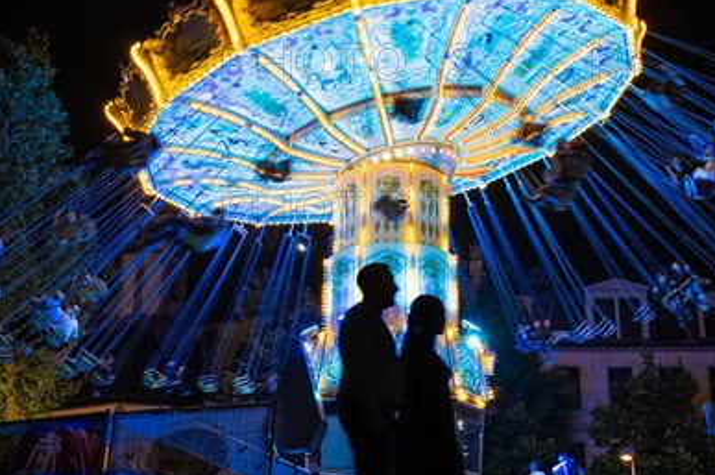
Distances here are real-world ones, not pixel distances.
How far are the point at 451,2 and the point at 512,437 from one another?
74.8 feet

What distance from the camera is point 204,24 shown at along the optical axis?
15858mm

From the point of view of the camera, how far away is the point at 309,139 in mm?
19646

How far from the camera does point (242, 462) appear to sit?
9.05 metres

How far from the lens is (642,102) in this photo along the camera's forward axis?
19856 millimetres

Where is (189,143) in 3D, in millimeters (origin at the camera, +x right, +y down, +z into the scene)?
(-3509, -1969, 19439)

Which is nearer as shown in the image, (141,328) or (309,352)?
(309,352)

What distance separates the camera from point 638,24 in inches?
654

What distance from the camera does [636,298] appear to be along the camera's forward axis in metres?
42.6

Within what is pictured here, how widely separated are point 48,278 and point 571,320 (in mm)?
24332

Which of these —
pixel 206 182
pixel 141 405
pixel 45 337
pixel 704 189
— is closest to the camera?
pixel 704 189

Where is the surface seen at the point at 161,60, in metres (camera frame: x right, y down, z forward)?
(-3.52, -3.19, 16.79)

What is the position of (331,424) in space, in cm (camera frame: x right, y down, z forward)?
(-50, 363, 1781)

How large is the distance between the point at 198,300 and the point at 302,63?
29.4 m

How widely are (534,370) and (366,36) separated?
75.8 feet

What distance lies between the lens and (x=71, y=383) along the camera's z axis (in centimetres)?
2563

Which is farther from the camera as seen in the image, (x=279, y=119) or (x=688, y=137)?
(x=279, y=119)

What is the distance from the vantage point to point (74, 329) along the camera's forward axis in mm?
17640

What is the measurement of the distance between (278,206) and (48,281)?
580cm

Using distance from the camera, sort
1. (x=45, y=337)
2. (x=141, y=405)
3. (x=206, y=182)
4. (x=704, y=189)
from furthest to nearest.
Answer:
1. (x=141, y=405)
2. (x=206, y=182)
3. (x=45, y=337)
4. (x=704, y=189)

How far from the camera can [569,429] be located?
39.0 meters

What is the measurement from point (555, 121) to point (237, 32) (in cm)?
771

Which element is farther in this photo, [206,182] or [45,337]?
[206,182]
